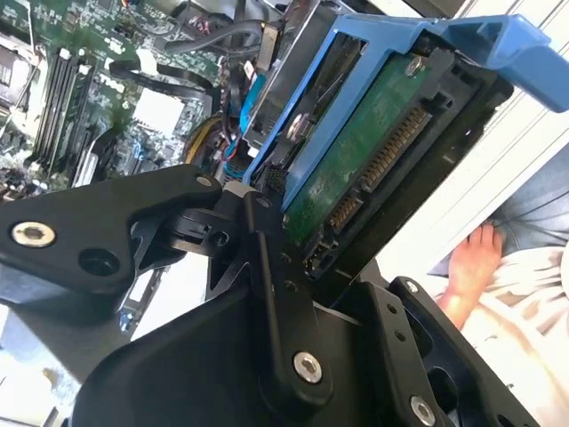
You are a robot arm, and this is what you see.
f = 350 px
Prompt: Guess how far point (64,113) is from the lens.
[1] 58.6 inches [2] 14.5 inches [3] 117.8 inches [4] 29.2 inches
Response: [2] 14.5 inches

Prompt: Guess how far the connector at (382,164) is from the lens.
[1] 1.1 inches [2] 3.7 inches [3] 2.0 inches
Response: [2] 3.7 inches

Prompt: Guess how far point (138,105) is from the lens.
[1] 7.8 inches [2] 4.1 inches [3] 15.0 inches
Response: [3] 15.0 inches

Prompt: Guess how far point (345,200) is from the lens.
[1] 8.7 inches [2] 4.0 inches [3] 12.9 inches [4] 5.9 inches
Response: [2] 4.0 inches

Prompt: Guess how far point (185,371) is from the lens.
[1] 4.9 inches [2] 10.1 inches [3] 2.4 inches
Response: [3] 2.4 inches

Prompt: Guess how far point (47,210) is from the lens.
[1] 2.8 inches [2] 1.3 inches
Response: [1] 2.8 inches

